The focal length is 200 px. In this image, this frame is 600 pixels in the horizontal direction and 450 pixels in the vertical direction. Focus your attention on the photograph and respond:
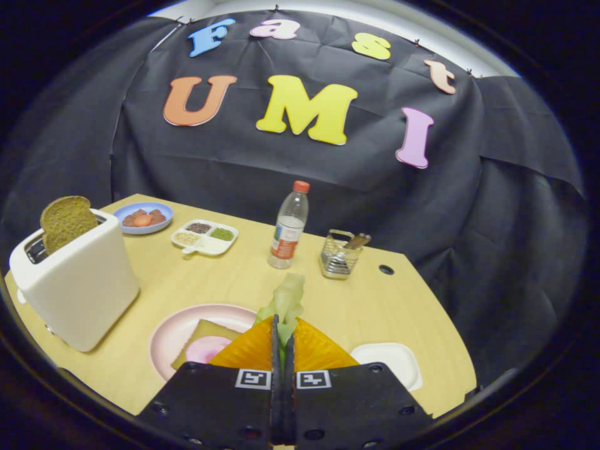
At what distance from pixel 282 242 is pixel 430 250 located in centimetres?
78.7

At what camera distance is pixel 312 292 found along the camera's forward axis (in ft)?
1.38

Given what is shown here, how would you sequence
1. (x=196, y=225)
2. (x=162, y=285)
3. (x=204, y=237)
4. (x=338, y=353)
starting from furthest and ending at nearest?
(x=196, y=225)
(x=204, y=237)
(x=162, y=285)
(x=338, y=353)

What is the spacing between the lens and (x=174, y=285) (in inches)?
12.48

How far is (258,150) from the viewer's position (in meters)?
0.72

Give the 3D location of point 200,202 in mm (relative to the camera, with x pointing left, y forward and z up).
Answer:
(414, 769, 112)

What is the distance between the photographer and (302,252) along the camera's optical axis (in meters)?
0.59

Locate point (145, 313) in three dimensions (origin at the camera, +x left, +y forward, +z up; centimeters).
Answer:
(25.3, 22.3, -16.7)

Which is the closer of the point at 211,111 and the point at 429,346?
the point at 429,346

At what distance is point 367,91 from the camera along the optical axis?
2.017 feet

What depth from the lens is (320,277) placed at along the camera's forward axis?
1.597ft

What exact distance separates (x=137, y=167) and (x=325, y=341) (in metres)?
1.02

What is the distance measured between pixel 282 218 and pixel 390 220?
58.4 centimetres

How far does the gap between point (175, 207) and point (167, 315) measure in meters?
0.55

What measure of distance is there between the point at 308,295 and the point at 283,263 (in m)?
0.11

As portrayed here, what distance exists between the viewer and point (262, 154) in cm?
72.2

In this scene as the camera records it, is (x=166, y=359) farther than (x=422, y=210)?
No

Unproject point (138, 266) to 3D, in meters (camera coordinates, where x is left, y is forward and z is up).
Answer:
(0.346, 0.319, -0.101)

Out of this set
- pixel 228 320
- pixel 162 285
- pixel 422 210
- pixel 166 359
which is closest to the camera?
pixel 166 359

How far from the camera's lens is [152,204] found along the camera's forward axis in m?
0.56

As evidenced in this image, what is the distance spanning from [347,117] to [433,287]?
3.247ft

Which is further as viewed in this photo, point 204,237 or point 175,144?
point 175,144

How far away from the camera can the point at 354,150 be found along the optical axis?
28.28 inches
